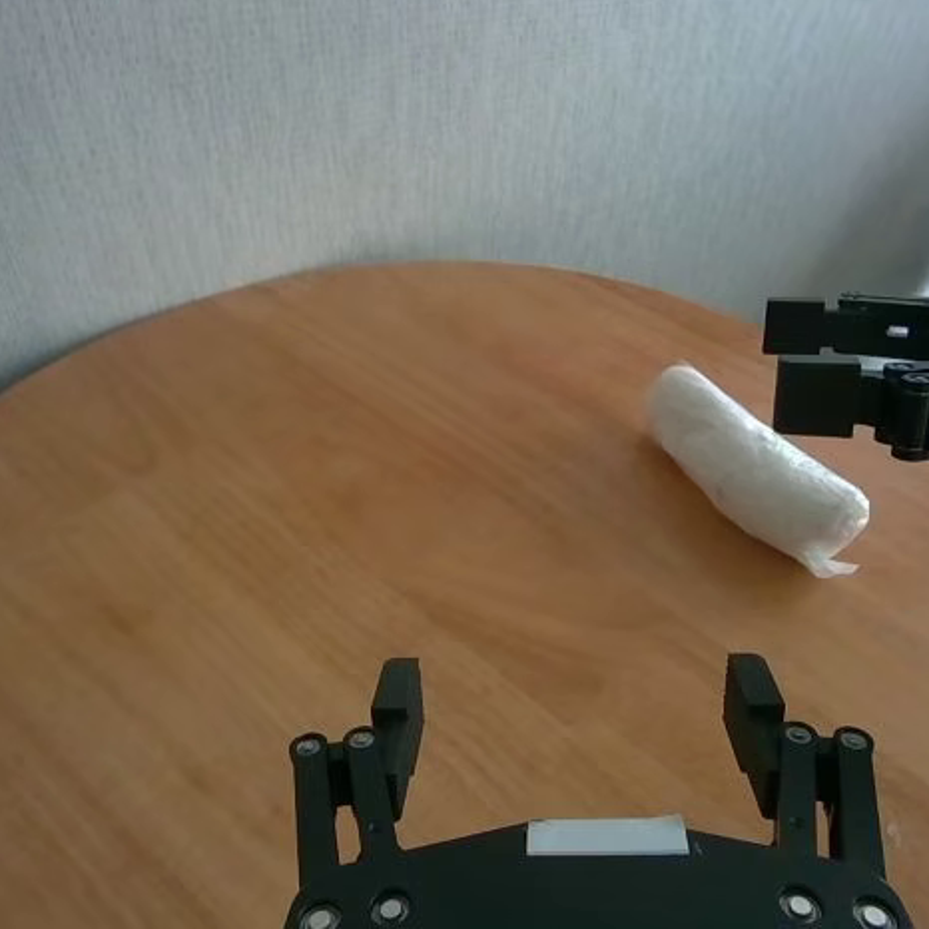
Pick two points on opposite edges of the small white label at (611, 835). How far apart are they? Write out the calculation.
Real span ≈ 2.3 cm
Edge pixels: (527, 835), (684, 835)
Span in the image = 684 − 527 = 157 px
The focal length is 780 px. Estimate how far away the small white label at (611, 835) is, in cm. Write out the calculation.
Depth = focal length × real span / span in the image = 780 × 2.3 / 157 = 11.4 cm
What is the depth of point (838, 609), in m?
0.366
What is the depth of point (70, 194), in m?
0.411
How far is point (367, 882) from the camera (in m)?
0.106
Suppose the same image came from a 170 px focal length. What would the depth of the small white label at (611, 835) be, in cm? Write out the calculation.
Depth = focal length × real span / span in the image = 170 × 2.3 / 157 = 2.5 cm
